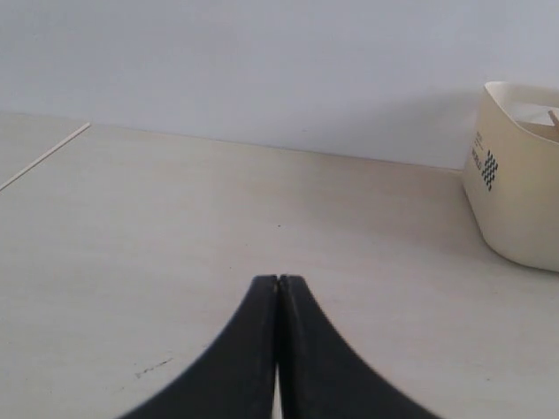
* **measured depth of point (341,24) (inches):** 22.3
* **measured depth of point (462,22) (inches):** 21.6
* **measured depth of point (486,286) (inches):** 17.1
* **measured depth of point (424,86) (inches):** 23.6
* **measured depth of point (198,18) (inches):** 22.9
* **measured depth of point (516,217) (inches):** 17.5
